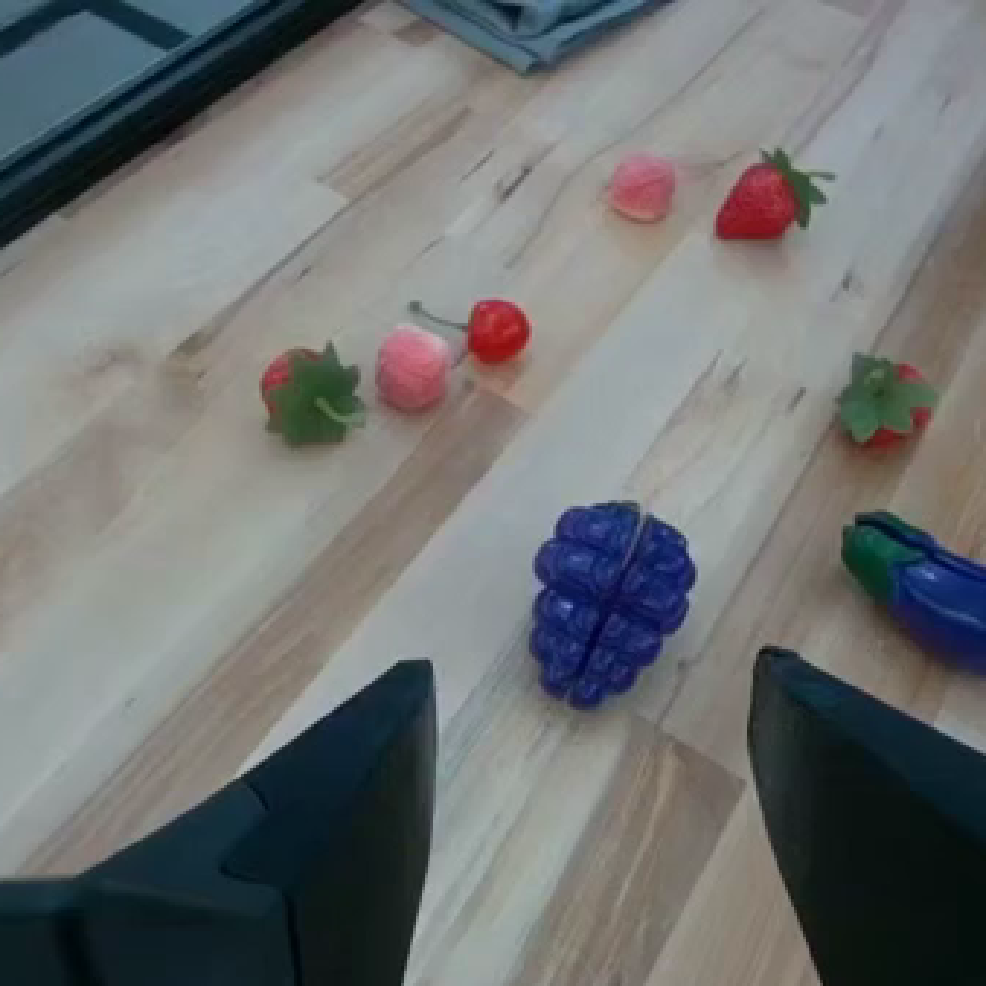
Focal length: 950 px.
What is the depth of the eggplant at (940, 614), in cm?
30.4
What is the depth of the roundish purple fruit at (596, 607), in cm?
28.8
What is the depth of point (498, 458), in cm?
35.2
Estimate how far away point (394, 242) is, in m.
0.409
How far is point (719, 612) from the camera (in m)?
0.324
